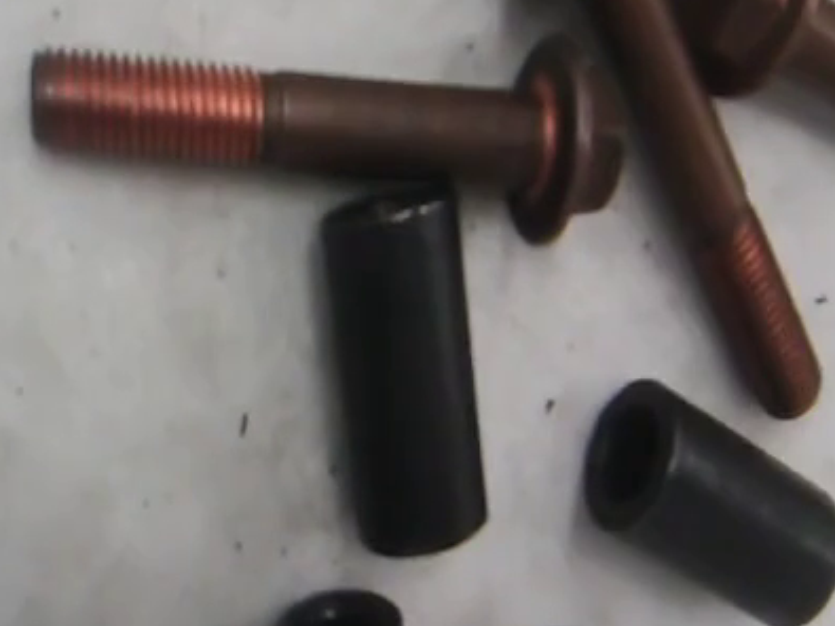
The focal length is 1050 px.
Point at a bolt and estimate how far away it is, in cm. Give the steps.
Pixel: (540, 140)
Endpoints: (99, 152), (623, 137)
Size in pixels = sqrt((623 - 99)^2 + (152 - 137)^2) = 524 px
Actual size ≈ 5.5 cm
Depth = focal length * actual size / size in pixels = 1050 * 5.5 / 524 = 11.0 cm
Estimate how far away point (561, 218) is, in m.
0.12
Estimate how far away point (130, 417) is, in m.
0.12
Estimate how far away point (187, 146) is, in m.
0.11
